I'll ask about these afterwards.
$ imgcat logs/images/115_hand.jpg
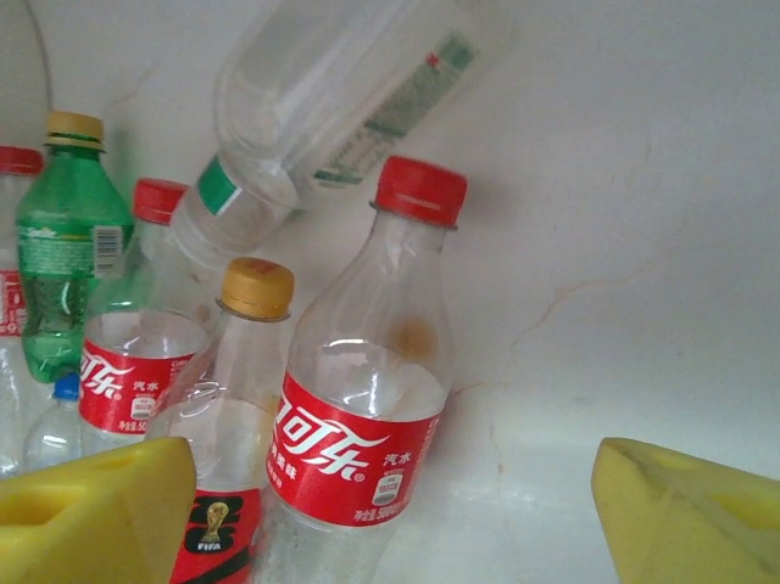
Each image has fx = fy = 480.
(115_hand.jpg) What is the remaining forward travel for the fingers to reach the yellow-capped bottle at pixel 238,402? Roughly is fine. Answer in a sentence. Counting only the direction the gripper points, the yellow-capped bottle at pixel 238,402 is ahead of the jaw tips by 0.09 meters.
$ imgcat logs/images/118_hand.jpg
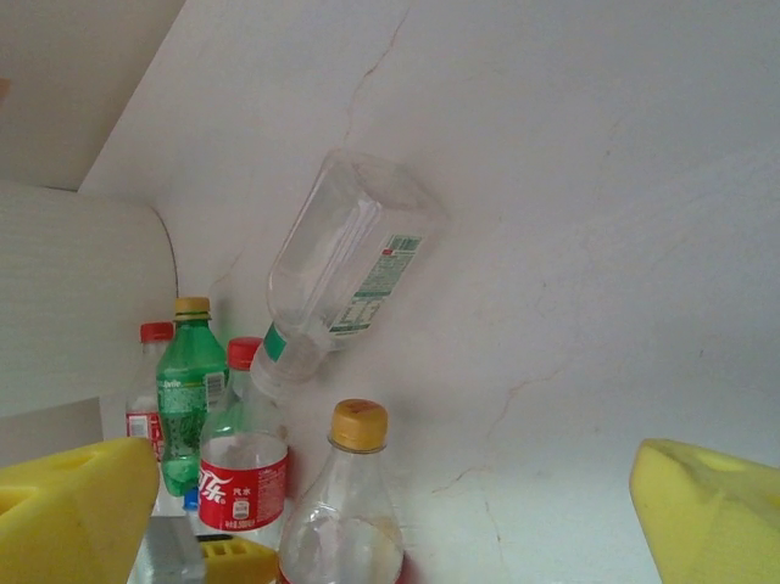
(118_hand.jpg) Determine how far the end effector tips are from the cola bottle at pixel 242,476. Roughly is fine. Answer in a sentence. The Euclidean distance from the gripper fingertips to the cola bottle at pixel 242,476 is 0.27 meters.
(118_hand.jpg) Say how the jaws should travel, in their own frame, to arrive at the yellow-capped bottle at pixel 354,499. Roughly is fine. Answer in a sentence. Measured from the fingertips in the gripper frame, the yellow-capped bottle at pixel 354,499 lies 0.02 meters left, 0.14 meters down and 0.11 meters forward.
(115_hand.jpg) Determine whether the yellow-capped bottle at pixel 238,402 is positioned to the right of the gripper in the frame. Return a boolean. false
